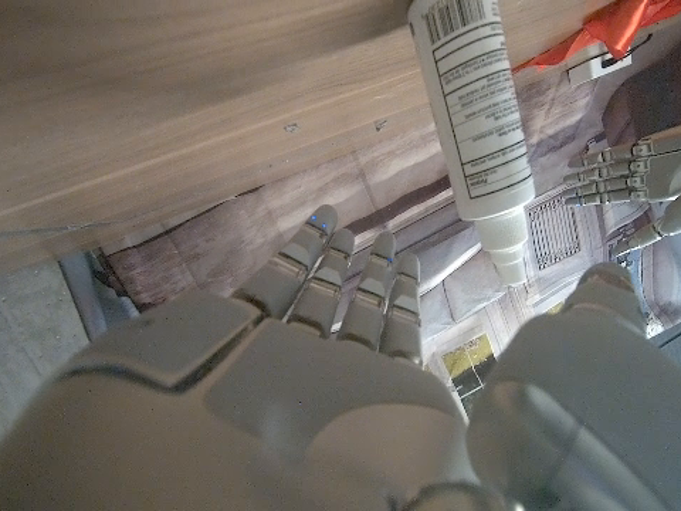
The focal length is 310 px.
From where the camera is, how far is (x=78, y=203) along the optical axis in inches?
11.98

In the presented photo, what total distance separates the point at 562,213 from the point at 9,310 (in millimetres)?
1218

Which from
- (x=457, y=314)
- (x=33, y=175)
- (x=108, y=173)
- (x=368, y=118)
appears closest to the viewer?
(x=33, y=175)

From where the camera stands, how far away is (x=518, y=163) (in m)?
0.149

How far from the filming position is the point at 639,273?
92.2 cm

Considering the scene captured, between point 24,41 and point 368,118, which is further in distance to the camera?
point 368,118

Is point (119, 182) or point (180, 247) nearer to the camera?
point (119, 182)

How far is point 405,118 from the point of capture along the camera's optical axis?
56.0 cm

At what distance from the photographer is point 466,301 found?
0.874 m

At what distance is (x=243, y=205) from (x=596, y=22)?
0.687m

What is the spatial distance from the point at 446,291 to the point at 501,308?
19.6 cm

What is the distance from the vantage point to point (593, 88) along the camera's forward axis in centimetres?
86.7

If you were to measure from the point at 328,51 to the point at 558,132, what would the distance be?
937 millimetres

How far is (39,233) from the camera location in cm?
36.9

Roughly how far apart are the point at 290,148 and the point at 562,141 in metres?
0.831

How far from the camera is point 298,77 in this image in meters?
0.197

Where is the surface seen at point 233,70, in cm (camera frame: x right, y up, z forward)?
(-4.9, 8.1, 15.9)

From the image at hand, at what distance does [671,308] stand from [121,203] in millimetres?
1453

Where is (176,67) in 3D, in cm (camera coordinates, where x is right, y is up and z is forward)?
(-6.5, 7.0, 14.0)

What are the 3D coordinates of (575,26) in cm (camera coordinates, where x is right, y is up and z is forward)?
(26.5, 23.8, 33.4)

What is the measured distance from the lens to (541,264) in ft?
2.885

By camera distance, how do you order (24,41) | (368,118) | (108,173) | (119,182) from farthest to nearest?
(368,118) > (119,182) > (108,173) > (24,41)

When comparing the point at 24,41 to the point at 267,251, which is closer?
the point at 24,41
